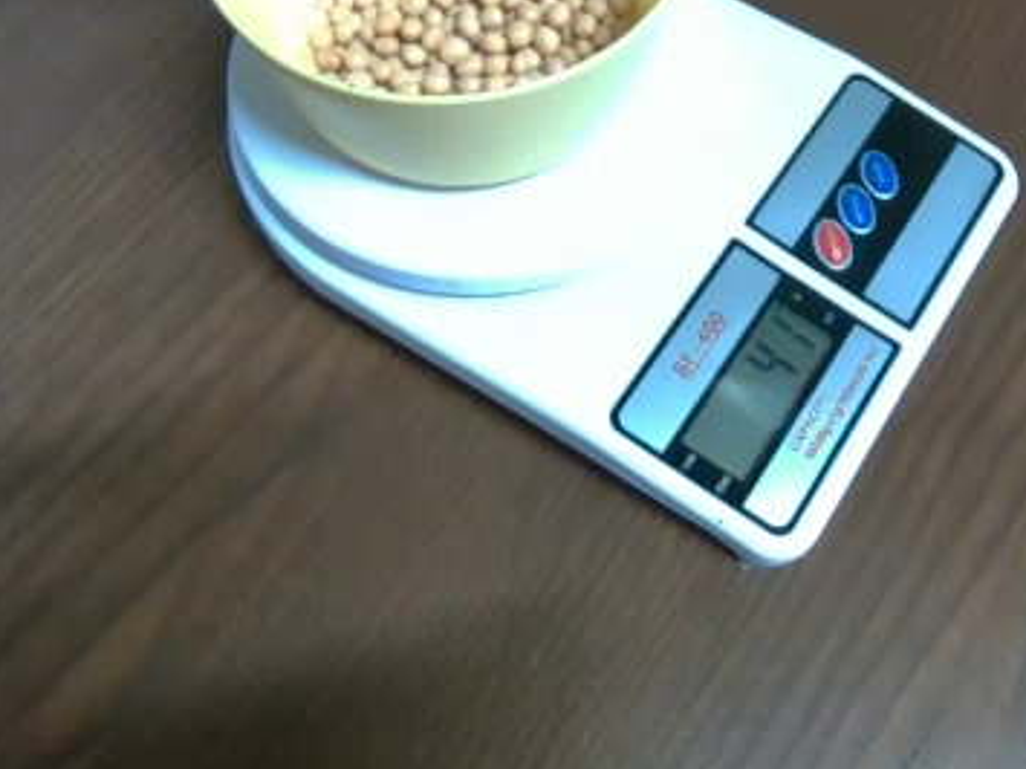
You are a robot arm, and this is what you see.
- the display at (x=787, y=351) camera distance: 25.3 centimetres
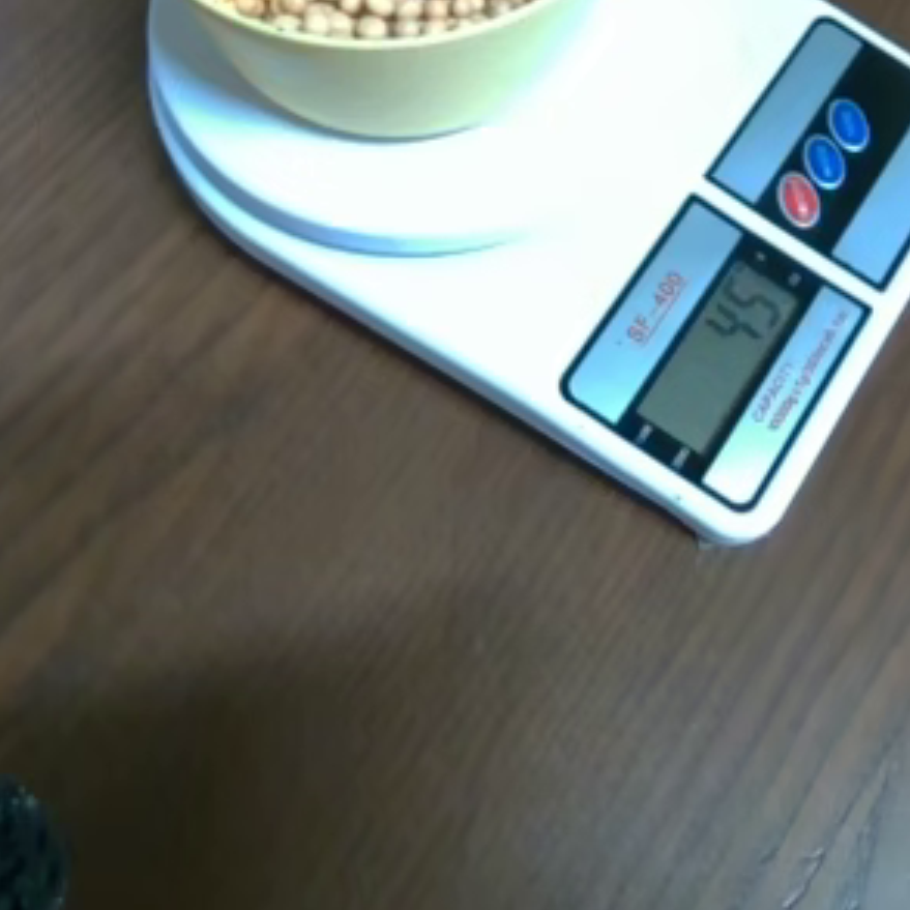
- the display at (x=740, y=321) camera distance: 25.2 centimetres
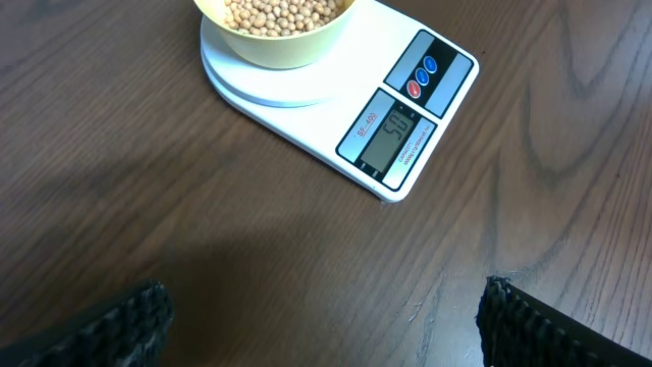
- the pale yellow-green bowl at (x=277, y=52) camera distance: 21.6 centimetres
